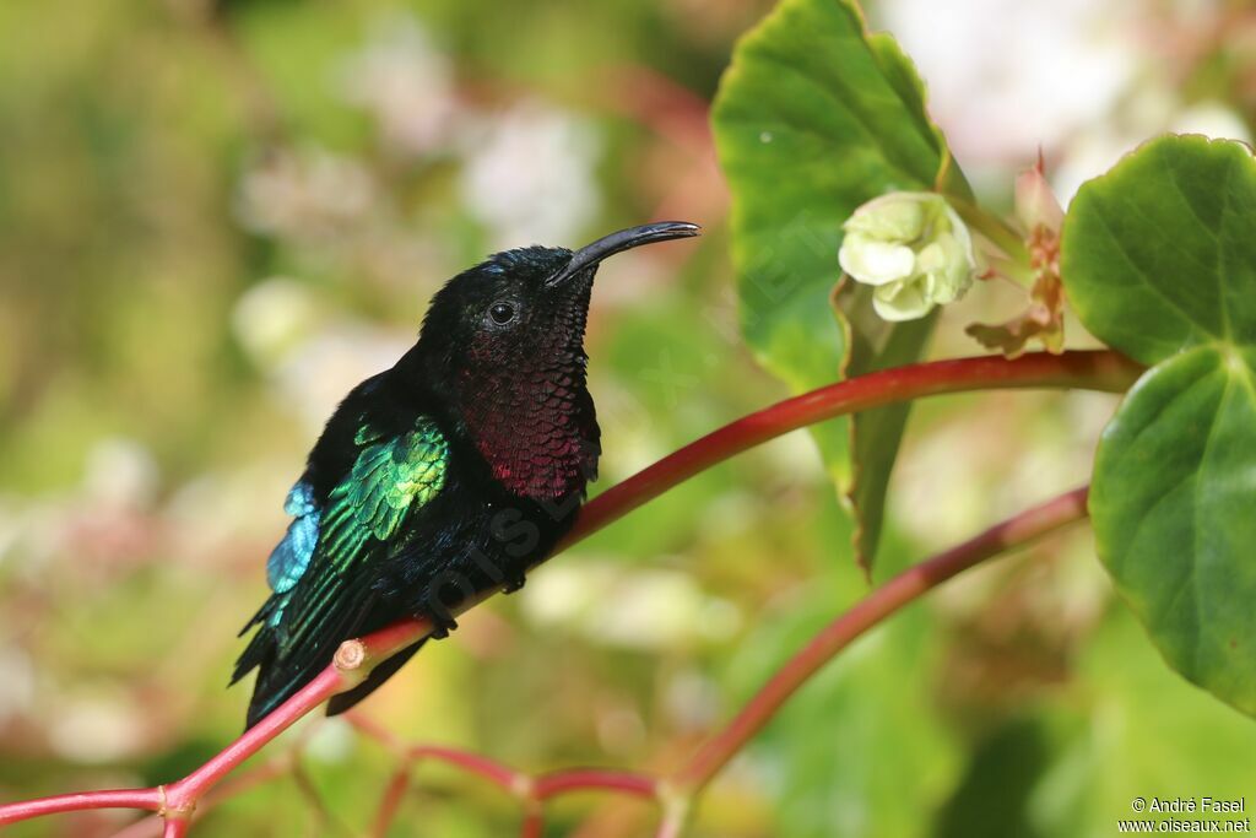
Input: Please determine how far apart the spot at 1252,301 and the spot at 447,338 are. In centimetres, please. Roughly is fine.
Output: ~13cm.
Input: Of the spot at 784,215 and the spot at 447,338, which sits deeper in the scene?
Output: The spot at 784,215.
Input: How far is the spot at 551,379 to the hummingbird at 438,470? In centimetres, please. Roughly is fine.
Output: ~2cm.
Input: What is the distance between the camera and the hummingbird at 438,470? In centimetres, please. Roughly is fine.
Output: ~33cm.
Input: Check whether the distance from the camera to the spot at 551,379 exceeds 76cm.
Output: No.
